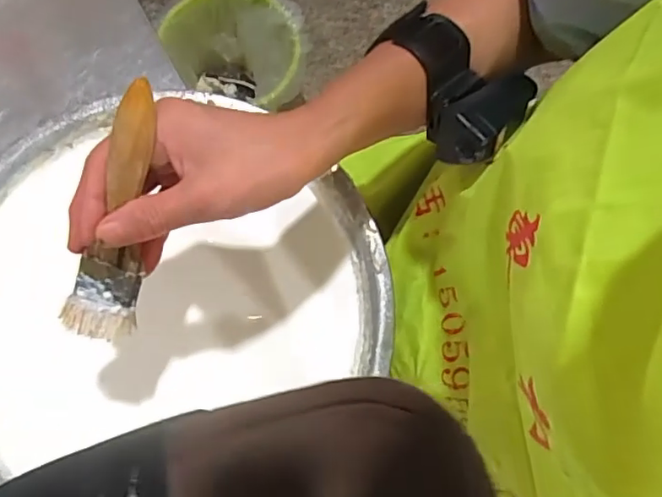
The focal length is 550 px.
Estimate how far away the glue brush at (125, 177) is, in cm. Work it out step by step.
Edges: (146, 78), (75, 334)
Actual size across the view: about 13.5 cm
Size in pixels = sqrt((146 - 75)^2 + (334 - 78)^2) = 266 px
Depth = focal length * actual size / size in pixels = 550 * 13.5 / 266 = 27.9 cm
